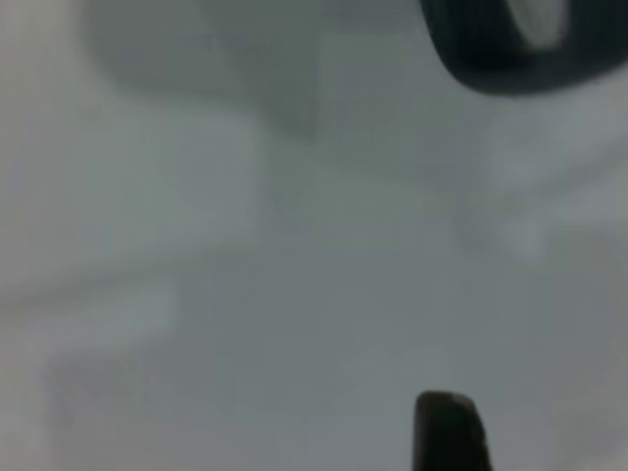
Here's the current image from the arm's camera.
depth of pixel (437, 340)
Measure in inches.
approximately 8.3 in
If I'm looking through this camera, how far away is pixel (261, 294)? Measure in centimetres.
approximately 19.8 cm
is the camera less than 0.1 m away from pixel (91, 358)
nope
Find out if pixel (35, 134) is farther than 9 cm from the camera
yep
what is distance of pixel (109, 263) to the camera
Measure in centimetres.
approximately 18.8 cm
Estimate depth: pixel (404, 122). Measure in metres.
approximately 0.195 m
